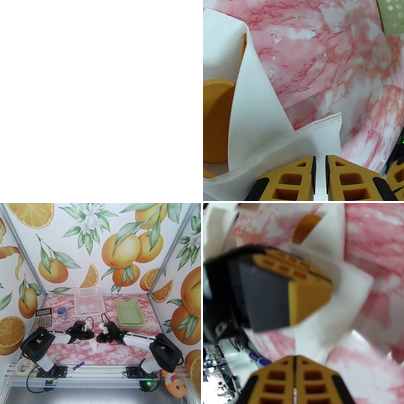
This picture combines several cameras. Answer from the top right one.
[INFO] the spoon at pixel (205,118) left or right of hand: left
